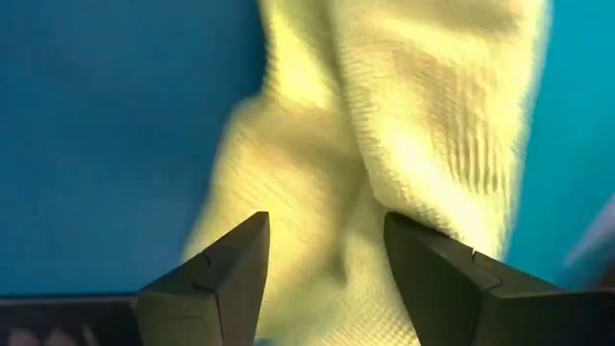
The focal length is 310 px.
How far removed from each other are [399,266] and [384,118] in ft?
0.151

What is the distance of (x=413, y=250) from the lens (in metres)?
0.086

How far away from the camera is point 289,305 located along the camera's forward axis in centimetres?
13.1

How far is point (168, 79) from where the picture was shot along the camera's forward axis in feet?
0.318

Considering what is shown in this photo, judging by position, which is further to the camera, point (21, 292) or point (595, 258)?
point (595, 258)

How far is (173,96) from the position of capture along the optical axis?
3.91 inches

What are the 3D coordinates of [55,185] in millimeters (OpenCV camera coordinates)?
(-86, 4, 105)

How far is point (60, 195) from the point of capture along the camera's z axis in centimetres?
10.7

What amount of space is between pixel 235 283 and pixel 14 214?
0.095 meters

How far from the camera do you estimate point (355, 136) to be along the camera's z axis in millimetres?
105

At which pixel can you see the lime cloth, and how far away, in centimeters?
(404, 107), 9.6 centimeters

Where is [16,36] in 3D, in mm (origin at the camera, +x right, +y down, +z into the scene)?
(-81, -38, 86)

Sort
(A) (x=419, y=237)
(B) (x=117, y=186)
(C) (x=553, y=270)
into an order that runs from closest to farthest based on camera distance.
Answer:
1. (A) (x=419, y=237)
2. (B) (x=117, y=186)
3. (C) (x=553, y=270)

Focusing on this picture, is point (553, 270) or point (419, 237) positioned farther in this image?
point (553, 270)

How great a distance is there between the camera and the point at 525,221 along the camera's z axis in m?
0.150

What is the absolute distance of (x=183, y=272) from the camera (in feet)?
0.209

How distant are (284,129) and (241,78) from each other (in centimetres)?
2.1

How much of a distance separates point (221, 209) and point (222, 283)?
5.9cm
